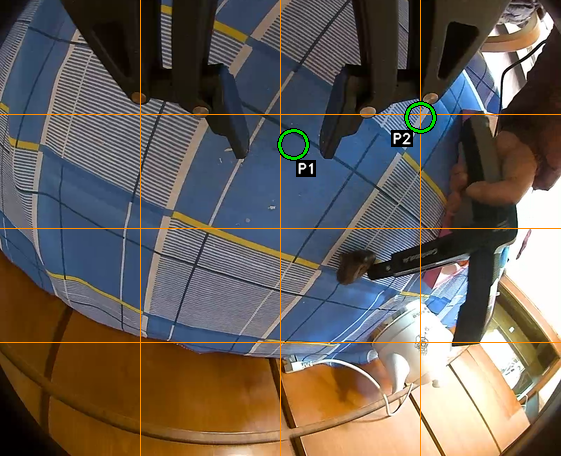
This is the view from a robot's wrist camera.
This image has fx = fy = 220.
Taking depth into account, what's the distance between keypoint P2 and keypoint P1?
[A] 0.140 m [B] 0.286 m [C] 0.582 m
A
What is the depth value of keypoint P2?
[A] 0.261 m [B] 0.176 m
B
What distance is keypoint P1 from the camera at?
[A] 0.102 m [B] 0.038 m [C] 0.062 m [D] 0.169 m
D
